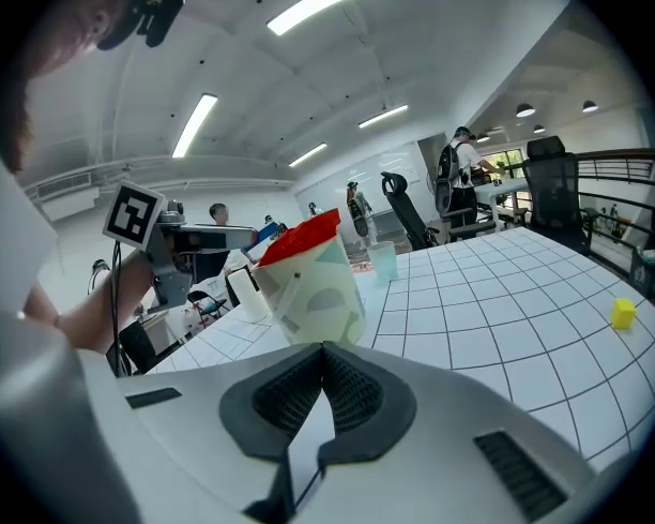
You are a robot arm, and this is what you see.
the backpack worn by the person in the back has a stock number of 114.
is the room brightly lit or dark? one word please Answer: bright
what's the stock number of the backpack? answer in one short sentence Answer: the backpack's stock number is 114.
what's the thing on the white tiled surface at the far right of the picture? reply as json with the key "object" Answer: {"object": "small yellow block"}
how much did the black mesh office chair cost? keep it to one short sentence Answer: i can't tell what the chair cost from a photo.
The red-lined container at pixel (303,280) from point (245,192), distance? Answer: 497 centimeters
